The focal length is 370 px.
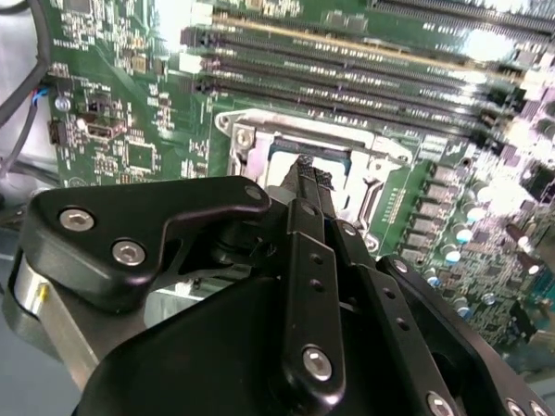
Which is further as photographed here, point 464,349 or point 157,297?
point 157,297

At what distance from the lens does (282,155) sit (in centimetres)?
18.9

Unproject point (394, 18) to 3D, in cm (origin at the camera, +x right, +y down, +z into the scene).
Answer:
(5.1, -8.2, 15.9)

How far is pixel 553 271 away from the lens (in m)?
0.190

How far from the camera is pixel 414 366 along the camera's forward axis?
71 millimetres

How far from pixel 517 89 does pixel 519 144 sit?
0.082 ft

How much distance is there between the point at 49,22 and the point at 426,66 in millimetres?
180

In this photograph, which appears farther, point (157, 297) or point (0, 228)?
point (0, 228)

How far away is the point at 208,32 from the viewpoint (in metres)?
0.160

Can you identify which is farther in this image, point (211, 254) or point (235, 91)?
point (235, 91)

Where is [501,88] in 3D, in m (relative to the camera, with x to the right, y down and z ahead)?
(0.101, -0.054, 0.164)

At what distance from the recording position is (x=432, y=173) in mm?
188

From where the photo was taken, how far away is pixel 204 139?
19.7 centimetres

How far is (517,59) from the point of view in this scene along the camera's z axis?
162 mm

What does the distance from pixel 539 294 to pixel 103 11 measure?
283mm

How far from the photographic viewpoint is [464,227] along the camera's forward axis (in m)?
0.199

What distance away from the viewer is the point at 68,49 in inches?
7.15

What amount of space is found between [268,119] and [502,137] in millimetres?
110

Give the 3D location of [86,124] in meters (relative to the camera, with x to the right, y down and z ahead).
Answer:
(-0.097, -0.043, 0.186)

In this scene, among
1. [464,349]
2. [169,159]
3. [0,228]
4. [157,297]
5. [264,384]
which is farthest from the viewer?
[0,228]

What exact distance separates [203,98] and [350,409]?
160mm

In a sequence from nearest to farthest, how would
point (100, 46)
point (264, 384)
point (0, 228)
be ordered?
point (264, 384) < point (100, 46) < point (0, 228)

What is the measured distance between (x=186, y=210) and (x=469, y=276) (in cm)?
19.6
